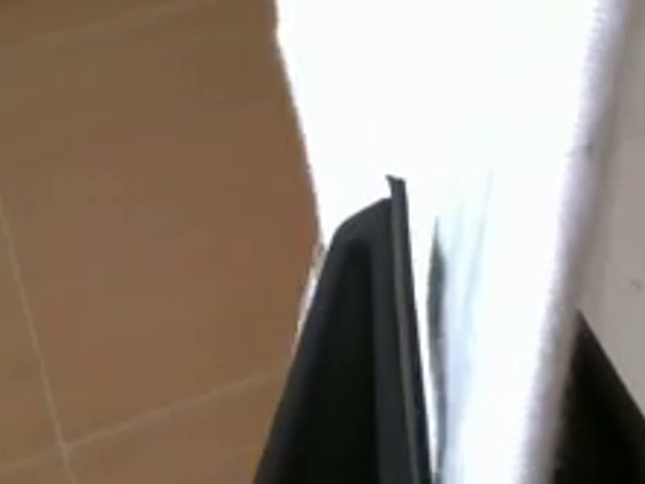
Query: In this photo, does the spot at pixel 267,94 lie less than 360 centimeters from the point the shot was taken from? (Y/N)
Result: Y.
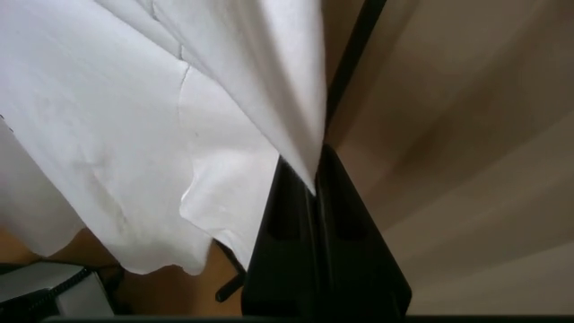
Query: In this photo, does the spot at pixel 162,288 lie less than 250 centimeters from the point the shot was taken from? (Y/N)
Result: Y.
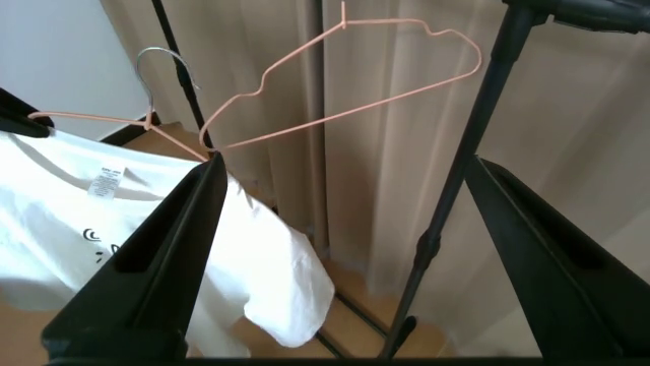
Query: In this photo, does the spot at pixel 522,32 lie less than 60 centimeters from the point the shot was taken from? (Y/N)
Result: Y.
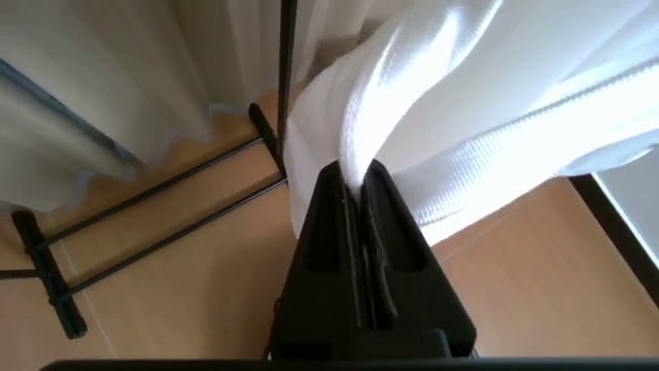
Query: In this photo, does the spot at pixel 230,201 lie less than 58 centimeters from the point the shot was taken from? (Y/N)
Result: N.
